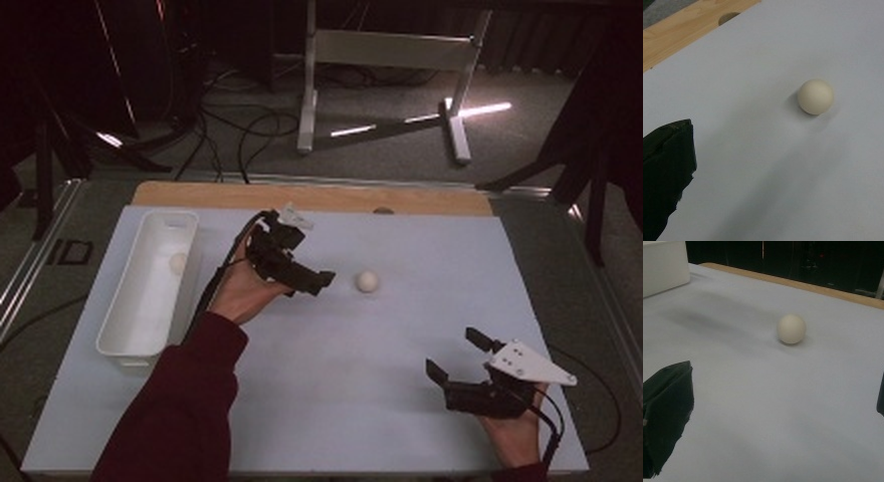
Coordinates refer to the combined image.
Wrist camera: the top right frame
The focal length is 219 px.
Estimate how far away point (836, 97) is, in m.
0.275
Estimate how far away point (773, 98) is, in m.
0.268
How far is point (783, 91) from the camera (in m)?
0.274
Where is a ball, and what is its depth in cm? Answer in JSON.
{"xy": [815, 96], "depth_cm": 23.2}
